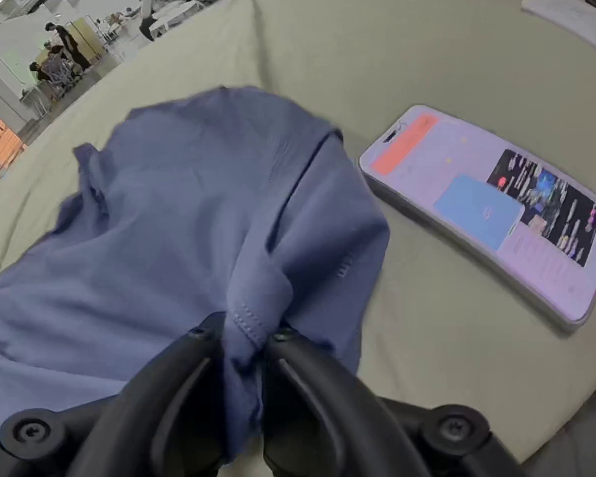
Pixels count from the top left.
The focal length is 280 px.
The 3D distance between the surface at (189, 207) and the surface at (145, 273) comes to 0.045 metres.
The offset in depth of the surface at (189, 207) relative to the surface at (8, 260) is -0.117 metres.
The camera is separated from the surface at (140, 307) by 0.131 metres.
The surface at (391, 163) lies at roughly 0.154 metres from the camera.
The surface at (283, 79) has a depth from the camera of 0.243 metres.
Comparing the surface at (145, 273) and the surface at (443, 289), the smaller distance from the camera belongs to the surface at (443, 289).
